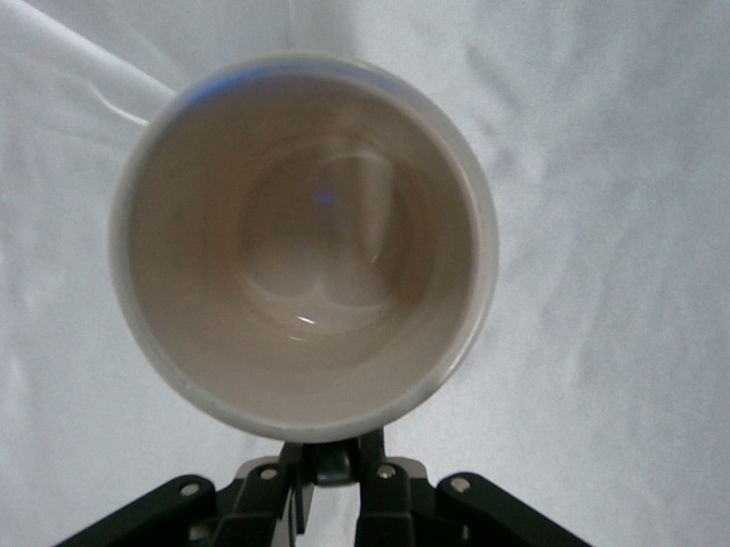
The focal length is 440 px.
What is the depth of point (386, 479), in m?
0.114
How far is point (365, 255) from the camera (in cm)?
19.6
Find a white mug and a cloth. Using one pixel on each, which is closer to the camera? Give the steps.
White mug: at (302, 238), depth ≈ 19.3 cm
Cloth: at (586, 403), depth ≈ 27.9 cm
Depths: 19.3 < 27.9
Closer: white mug
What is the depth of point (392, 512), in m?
0.095
